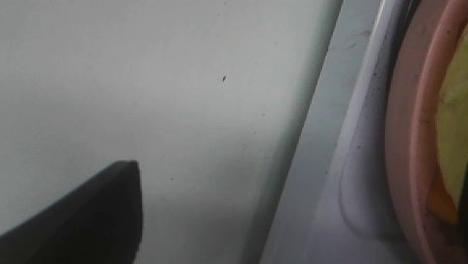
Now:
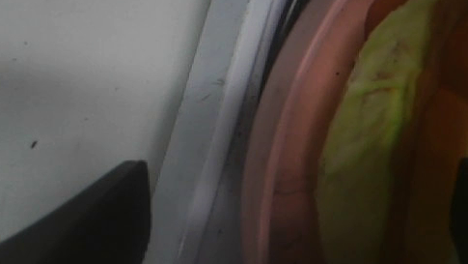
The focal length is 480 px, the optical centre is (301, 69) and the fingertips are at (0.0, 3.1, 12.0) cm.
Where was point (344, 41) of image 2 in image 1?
[453, 7]
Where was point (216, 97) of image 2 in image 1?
[363, 44]
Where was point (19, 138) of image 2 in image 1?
[216, 72]
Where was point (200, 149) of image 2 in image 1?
[349, 81]
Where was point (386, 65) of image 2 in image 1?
out of view
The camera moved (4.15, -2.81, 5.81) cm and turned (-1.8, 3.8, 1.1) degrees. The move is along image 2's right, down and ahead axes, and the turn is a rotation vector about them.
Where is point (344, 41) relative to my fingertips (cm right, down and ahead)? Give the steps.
Match in image 1: (453, 7)
Lens distortion: small
With the camera's turn undone = (453, 7) rotated by (1.8, -3.8, -1.1) degrees = (418, -10)
Parallax in x = 418 - 344 = 74 px
Pixels from centre = 418 - 301 = 117 px
Depth = (focal length * move right - pixels from centre * move ahead) / parallax = (480 * 4.15 - 117 * 5.81) / 74 = (1992 - 679.77) / 74 = 1312.23 / 74 = 17.7 cm
Right of the camera = (x - centre x) * depth / focal length = (344 - 301) * 17.7 / 480 = 1.6 cm
Down from the camera = (y - centre y) * depth / focal length = (41 - 69) * 17.7 / 480 = -1.0 cm
From the fingertips = (right, down, depth) - fingertips = (1.6, -1.0, 17.7) - (0.0, 3.1, 12.0) = (1.6, -4.1, 5.7) cm
Is that point where the fingertips would close? no
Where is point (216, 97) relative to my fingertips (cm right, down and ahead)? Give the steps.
Match in image 1: (363, 44)
Lens distortion: small
With the camera's turn undone = (363, 44) rotated by (1.8, -3.8, -1.1) degrees = (330, 28)
Parallax in x = 330 - 216 = 114 px
Pixels from centre = 330 - 301 = 29 px
Depth = (focal length * move right - pixels from centre * move ahead) / parallax = (480 * 4.15 - 29 * 5.81) / 114 = (1992 - 168.49) / 114 = 1823.51 / 114 = 16.0 cm
Right of the camera = (x - centre x) * depth / focal length = (216 - 301) * 16.0 / 480 = -2.8 cm
Down from the camera = (y - centre y) * depth / focal length = (97 - 69) * 16.0 / 480 = 0.9 cm
From the fingertips = (right, down, depth) - fingertips = (-2.8, 0.9, 16.0) - (0.0, 3.1, 12.0) = (-2.8, -2.2, 4.0) cm
Is that point where the fingertips would close? no
